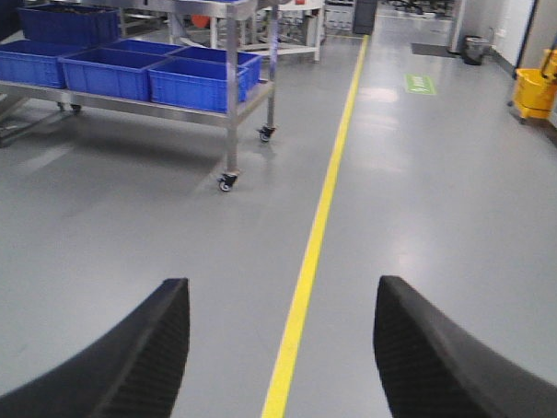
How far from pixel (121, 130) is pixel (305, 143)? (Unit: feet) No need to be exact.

About 4 feet.

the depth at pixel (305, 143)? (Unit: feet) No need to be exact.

About 10 feet.

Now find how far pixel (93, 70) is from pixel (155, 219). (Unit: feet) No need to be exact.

About 3 feet.

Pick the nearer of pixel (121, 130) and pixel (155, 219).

Pixel (155, 219).

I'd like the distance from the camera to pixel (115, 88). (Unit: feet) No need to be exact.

About 7 feet.

